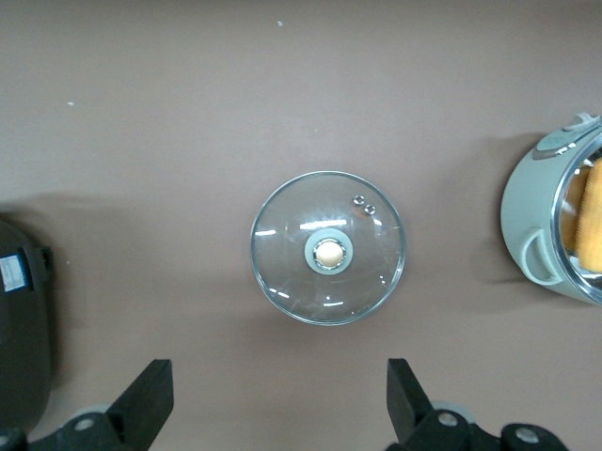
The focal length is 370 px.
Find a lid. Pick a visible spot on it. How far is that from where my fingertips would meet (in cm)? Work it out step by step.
Where the fingertips would meet: at (281, 367), depth ≈ 16.4 cm
Lid: at (327, 248), depth ≈ 50.3 cm
Ahead = object depth − fingertip depth = 50.3 − 16.4 = 33.9 cm
Right of the fingertips ≈ 4.3 cm
Down from the fingertips ≈ -3.6 cm
Total distance = √(ahead² + right² + down²) = √(33.9² + 4.3² + (-3.6)²) = 34.4 cm
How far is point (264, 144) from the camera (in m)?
0.548
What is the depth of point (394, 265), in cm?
56.2
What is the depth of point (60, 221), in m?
0.563
